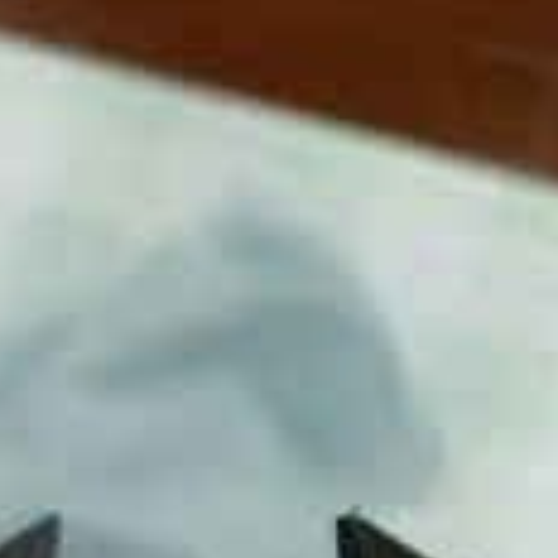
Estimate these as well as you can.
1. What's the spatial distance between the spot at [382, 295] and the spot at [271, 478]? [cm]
approximately 7 cm
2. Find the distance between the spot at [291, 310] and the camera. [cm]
approximately 37 cm
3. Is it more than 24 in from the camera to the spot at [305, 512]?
no
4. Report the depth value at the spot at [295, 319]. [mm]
approximately 372 mm
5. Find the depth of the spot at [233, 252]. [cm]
approximately 38 cm
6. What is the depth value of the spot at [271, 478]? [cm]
approximately 36 cm
